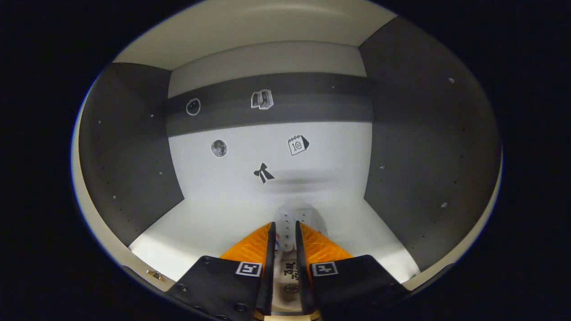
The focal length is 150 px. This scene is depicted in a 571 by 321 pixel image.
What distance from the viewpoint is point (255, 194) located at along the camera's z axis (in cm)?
31.5

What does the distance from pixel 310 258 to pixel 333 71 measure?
340 mm

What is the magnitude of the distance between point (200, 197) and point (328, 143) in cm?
34.9

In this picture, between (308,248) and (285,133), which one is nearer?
(308,248)

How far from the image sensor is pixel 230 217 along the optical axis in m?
0.288

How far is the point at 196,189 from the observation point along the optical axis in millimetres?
319

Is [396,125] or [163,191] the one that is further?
[163,191]

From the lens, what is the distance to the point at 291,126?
0.903ft

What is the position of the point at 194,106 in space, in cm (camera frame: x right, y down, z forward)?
(-20.8, -14.1, 26.3)

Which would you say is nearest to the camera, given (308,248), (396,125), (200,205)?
(308,248)

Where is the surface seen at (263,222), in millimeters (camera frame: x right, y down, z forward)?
(-46, 149, 279)

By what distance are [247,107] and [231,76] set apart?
9.5cm

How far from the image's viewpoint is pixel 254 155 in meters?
0.292

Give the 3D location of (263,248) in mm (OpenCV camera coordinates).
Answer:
(-17, 79, 95)

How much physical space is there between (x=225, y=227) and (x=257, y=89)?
327mm

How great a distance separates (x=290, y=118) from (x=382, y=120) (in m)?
0.180

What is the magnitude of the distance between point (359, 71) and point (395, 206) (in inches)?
12.53

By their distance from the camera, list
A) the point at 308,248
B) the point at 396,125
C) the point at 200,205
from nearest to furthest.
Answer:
the point at 308,248, the point at 396,125, the point at 200,205

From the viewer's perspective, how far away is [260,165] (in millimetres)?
298

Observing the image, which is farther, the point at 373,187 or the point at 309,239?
the point at 373,187

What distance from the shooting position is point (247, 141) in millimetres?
284

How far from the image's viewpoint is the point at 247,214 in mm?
302

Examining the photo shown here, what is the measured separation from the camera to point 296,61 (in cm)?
23.5
